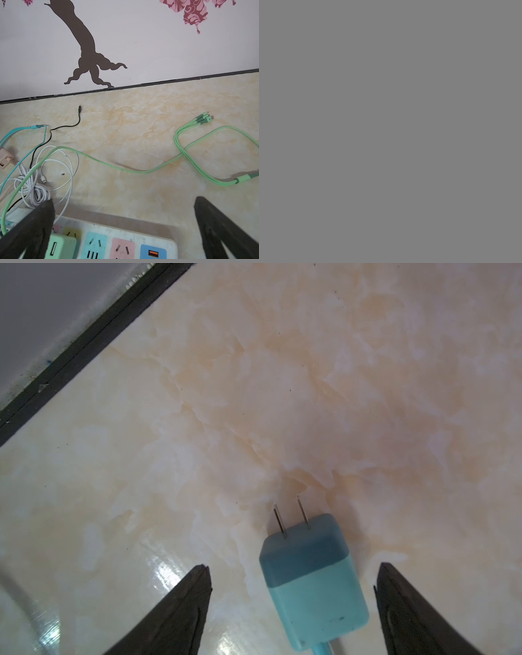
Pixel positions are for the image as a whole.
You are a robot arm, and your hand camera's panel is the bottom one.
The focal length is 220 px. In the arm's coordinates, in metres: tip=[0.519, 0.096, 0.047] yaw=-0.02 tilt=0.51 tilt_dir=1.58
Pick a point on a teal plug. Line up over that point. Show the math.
Teal plug: pixel (312, 582)
Going straight down, the gripper lands at: (288, 567)
Gap right in the picture ≈ 0.012 m
Gap up in the picture ≈ -0.007 m
Picture right, in the arm's axes = (cos(yaw), sin(yaw)) = (cos(-0.02), sin(-0.02)) = (1.000, -0.020)
Picture up, in the arm's axes = (-sin(yaw), cos(yaw)) = (0.020, 1.000)
Move = gap right · picture right + gap up · picture up = 0.012 · (1.000, -0.020) + (-0.007) · (0.020, 1.000) = (0.012, -0.007) m
Goal = tip + move = (0.519, 0.096) + (0.012, -0.007) = (0.531, 0.089) m
Distance to move = √(0.012² + (-0.007)²) = 0.014 m
Already lined up (within 0.02 m)? 0.014 < 0.02, so yes
